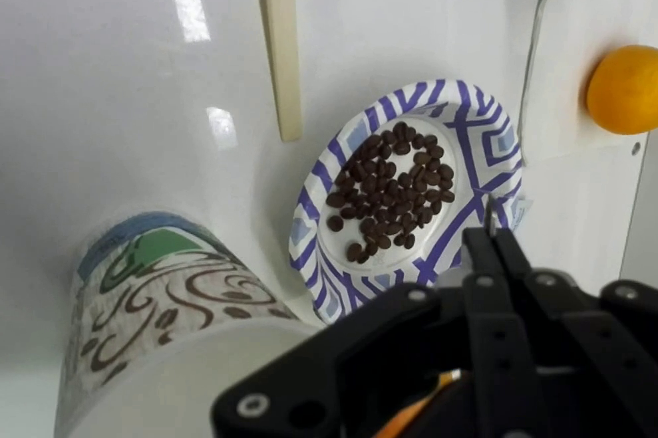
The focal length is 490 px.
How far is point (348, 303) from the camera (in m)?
0.257
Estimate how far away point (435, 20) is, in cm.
26.3
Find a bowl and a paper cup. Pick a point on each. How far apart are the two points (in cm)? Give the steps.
Bowl: pixel (441, 106), depth ≈ 24.7 cm
Paper cup: pixel (181, 324), depth ≈ 13.0 cm
Gap in the image plane ≈ 11.3 cm
Depth gap = 24.7 - 13.0 = 11.7 cm
Distance = √(gap in the image plane² + depth gap²) = √(11.3² + 11.7²) = 16.3 cm
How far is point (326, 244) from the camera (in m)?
0.267
